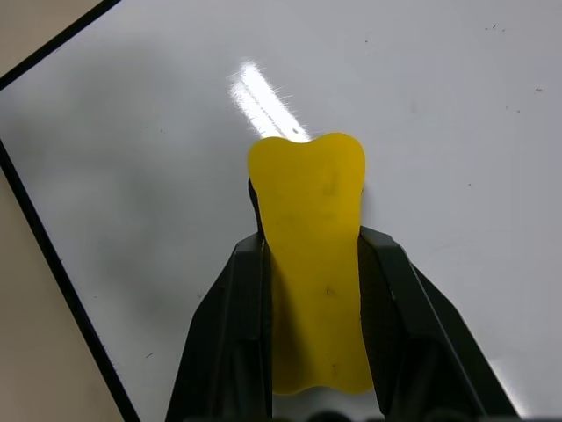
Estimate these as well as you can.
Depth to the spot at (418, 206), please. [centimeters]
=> 11.5 cm, roughly.
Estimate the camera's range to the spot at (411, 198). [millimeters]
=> The spot at (411, 198) sits about 116 mm away.
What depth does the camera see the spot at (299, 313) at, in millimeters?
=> Around 89 mm.
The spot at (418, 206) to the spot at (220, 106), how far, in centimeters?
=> Straight line: 7.8 cm.
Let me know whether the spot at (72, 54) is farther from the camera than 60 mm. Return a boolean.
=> true
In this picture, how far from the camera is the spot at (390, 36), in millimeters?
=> I'd estimate 125 mm.
